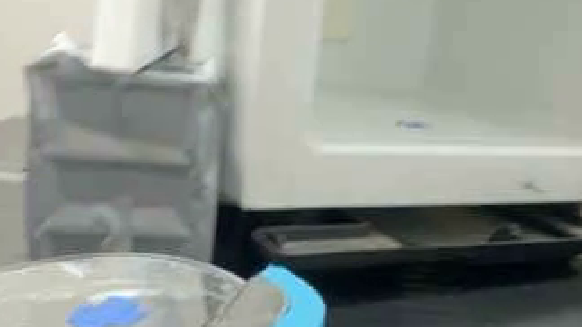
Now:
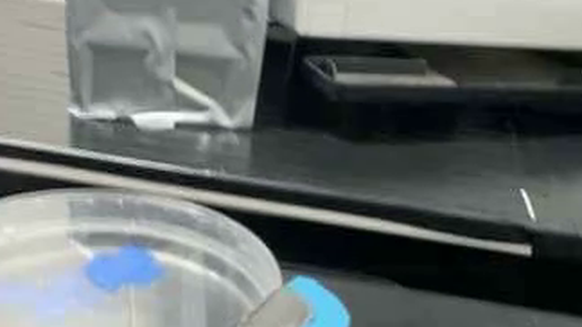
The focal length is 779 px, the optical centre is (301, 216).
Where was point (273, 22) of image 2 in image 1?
[222, 201]
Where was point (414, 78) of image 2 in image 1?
[357, 242]
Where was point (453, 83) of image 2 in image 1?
[394, 245]
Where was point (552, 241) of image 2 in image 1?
out of view
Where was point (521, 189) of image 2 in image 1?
out of view
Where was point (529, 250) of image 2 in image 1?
out of view
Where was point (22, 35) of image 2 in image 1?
out of view
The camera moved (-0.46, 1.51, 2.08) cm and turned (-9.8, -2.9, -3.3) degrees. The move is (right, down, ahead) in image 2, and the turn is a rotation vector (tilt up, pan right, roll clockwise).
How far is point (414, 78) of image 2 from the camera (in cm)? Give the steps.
In image 1: (357, 242)
Lens distortion: small
With the camera's turn undone = (357, 242) rotated by (9.8, 2.9, 3.3) degrees = (400, 112)
Parallax in y = 112 - 78 = 34 px
Pixels from centre = 112 - 216 = -104 px
Depth = (focal length * move down - pixels from centre * move ahead) / parallax = (779 * 1.51 - (-104) * 2.08) / 34 = (1176.29 - (-216.32)) / 34 = 1392.61 / 34 = 41.0 cm
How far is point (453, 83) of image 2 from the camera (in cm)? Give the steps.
In image 1: (394, 245)
Lens distortion: small
With the camera's turn undone = (394, 245) rotated by (9.8, 2.9, 3.3) degrees = (437, 117)
Parallax in y = 117 - 83 = 34 px
Pixels from centre = 117 - 216 = -99 px
Depth = (focal length * move down - pixels from centre * move ahead) / parallax = (779 * 1.51 - (-99) * 2.08) / 34 = (1176.29 - (-205.92)) / 34 = 1382.21 / 34 = 40.7 cm
